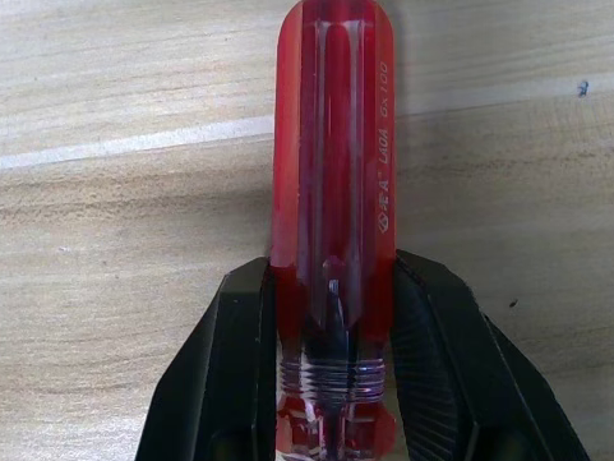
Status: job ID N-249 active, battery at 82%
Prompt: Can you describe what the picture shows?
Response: A screwdriver with a clear red handle sits between two black gripper jaws, with a light wood-grain surface behind it.

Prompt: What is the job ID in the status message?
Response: N-249

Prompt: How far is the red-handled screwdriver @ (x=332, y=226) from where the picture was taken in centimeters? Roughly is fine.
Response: ~9 cm

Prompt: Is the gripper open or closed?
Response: Open, with the jaws apart

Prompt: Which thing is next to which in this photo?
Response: The red screwdriver handle is next to the black gripper jaws, between the two of them.

